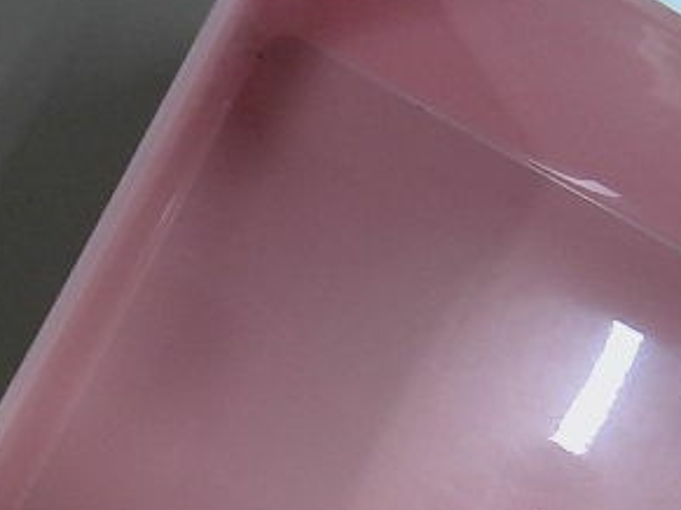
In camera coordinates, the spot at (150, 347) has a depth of 33.7 centimetres.
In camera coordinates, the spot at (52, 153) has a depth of 34.2 centimetres.
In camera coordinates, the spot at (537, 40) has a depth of 31.1 centimetres.
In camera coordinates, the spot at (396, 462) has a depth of 34.8 centimetres.
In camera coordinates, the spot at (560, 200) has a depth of 37.6 centimetres.
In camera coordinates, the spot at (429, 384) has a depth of 35.5 centimetres.
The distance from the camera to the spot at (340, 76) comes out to 36.7 centimetres.
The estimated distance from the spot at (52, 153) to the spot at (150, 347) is 6.8 centimetres.
